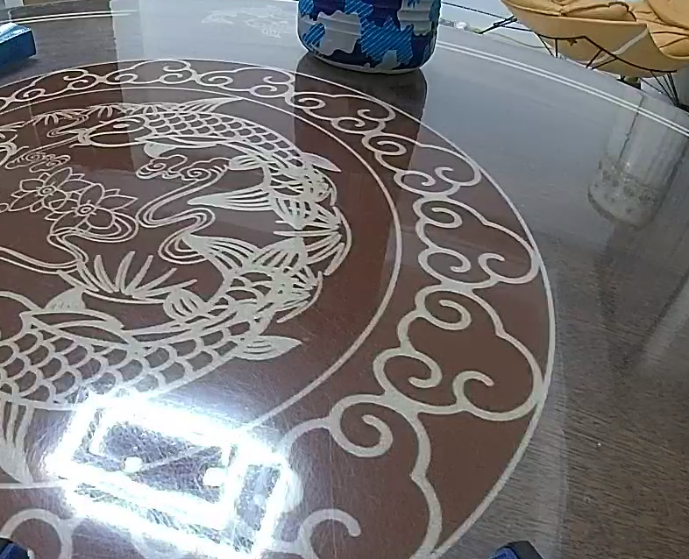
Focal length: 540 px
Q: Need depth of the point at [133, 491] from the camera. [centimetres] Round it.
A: Its depth is about 11 cm.
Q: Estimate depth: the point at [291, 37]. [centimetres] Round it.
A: The depth is 36 cm.
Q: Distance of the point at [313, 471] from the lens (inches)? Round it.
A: It's roughly 5 in from the lens.
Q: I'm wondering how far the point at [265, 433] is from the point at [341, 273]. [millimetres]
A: Around 65 mm.
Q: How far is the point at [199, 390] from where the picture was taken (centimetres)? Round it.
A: The depth is 13 cm.
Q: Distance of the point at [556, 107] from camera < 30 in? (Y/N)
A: Y.
